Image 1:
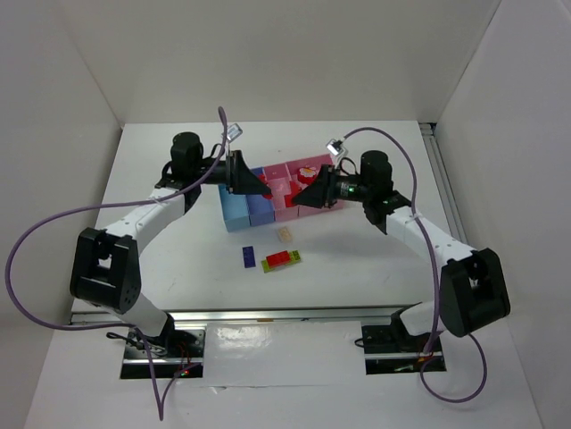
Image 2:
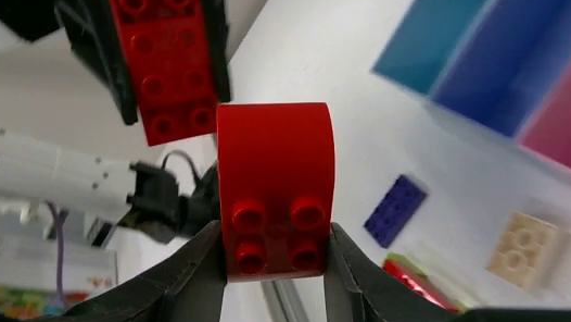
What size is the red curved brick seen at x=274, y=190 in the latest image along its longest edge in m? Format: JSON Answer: {"answer_m": 0.054}
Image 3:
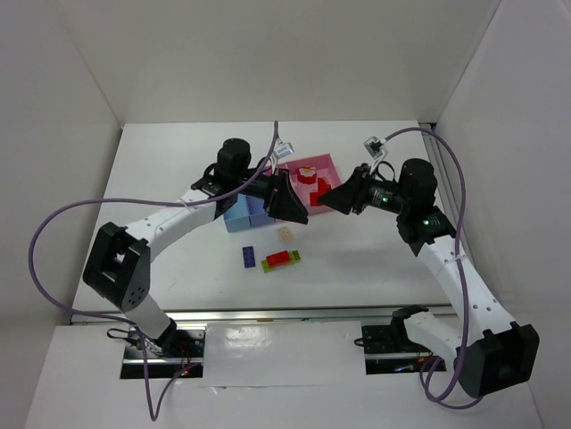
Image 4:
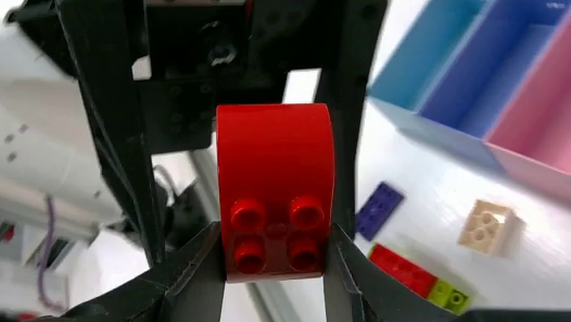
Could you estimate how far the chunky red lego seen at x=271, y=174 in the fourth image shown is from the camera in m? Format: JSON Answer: {"answer_m": 0.115}
